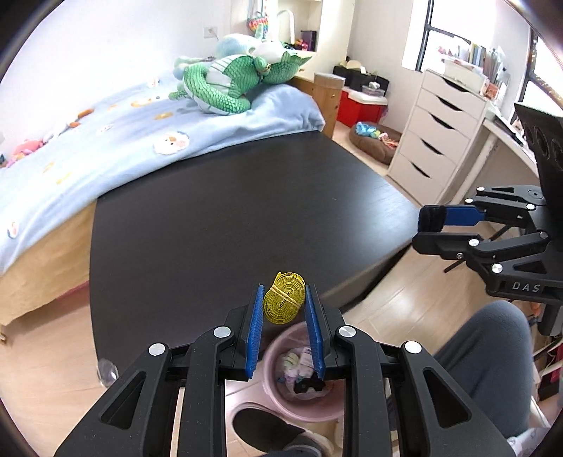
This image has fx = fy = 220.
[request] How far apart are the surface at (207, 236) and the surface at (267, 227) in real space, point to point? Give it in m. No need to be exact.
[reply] approx 0.09 meters
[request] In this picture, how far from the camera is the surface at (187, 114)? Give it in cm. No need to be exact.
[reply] The depth is 55 centimeters.
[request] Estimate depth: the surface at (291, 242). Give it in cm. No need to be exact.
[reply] The depth is 30 centimeters.
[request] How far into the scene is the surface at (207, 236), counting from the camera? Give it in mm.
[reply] It's 298 millimeters away.
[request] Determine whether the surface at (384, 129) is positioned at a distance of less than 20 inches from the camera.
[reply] Nope.
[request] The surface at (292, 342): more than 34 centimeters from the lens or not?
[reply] Yep.
